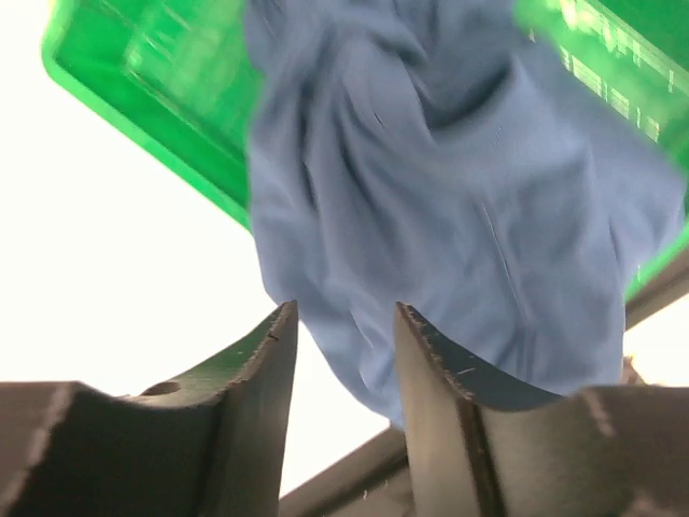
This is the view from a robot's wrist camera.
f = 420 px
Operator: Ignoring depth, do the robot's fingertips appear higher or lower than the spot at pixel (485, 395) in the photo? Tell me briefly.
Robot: The robot's fingertips are higher in the photo.
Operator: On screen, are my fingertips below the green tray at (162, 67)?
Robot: Yes.
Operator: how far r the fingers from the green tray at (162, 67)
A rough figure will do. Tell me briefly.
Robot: Roughly 0.27 m.
